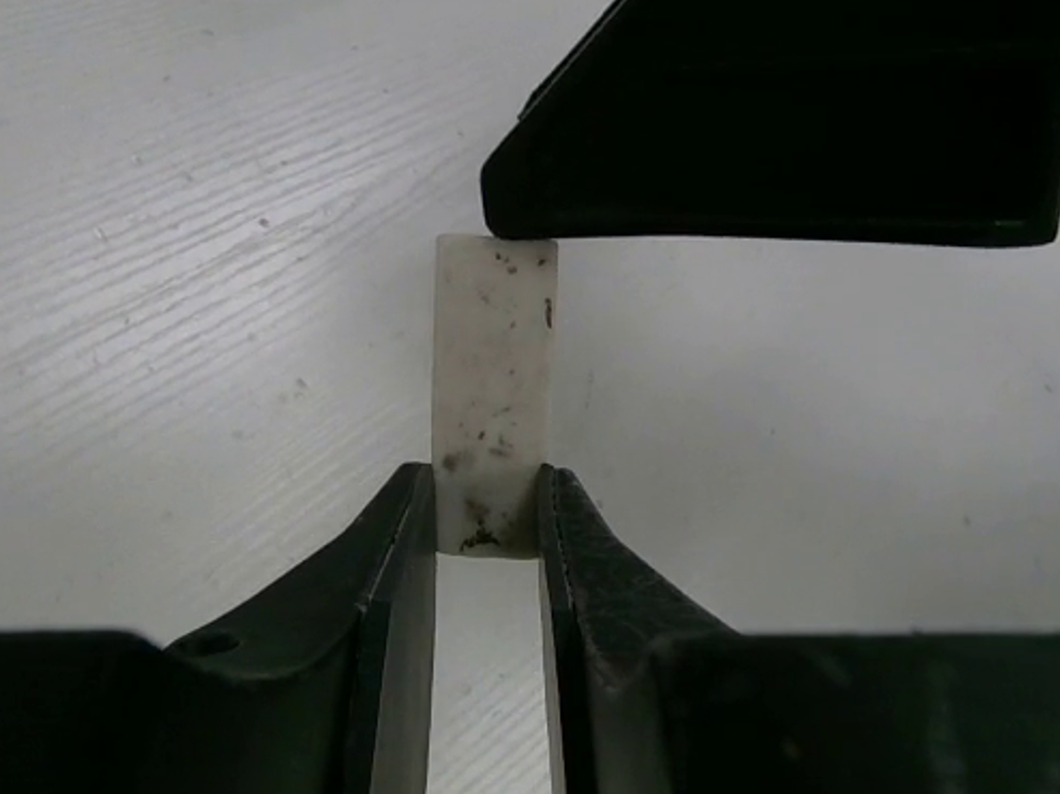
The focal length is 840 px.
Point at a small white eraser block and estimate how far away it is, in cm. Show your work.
Position in the image: (496, 284)
Edge pixels: (433, 394), (549, 401)
Size in the image = √((549 - 433)² + (401 - 394)²) = 116 px
Real size ≈ 1.9 cm
Depth = focal length × real size / size in the image = 840 × 1.9 / 116 = 13.8 cm
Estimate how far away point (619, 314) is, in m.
0.297
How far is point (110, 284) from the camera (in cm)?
23.2
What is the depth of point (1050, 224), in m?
0.109
